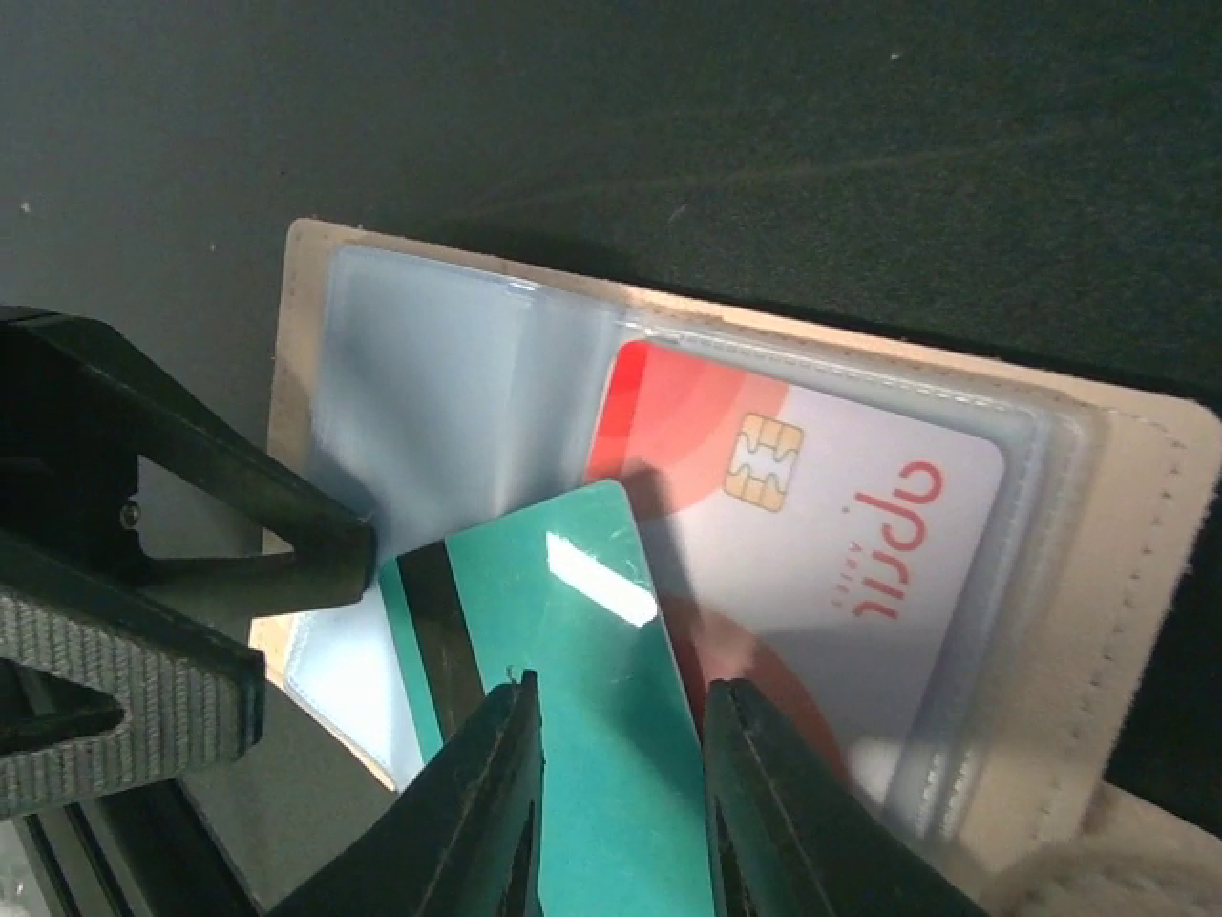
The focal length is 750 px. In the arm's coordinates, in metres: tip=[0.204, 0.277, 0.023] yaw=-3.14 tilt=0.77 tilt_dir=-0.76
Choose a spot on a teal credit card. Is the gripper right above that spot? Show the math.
Teal credit card: pixel (545, 591)
Spot straight below the gripper: (653, 709)
Error right in the image ≈ -0.018 m
Error up in the image ≈ 0.014 m
Image right, in the arm's axes = (cos(yaw), sin(yaw)) = (cos(-3.14), sin(-3.14)) = (-1.000, -0.002)
Image up, in the arm's axes = (-sin(yaw), cos(yaw)) = (0.002, -1.000)
Move = error right * image right + error up * image up = -0.018 * (-1.000, -0.002) + 0.014 * (0.002, -1.000) = (0.018, -0.014) m
New position = tip + move = (0.204, 0.277) + (0.018, -0.014) = (0.222, 0.263) m
Distance to move = sqrt(0.018^2 + (-0.014)^2) = 0.023 m
Lined up (within 0.02 m)? 0.023 >= 0.02, so no
